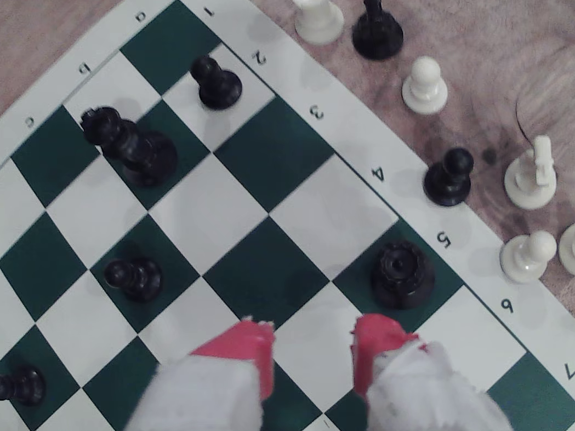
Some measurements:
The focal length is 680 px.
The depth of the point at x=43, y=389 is 275 mm.
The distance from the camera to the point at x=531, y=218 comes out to 254 mm.
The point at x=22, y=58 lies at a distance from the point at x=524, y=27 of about 246 mm.
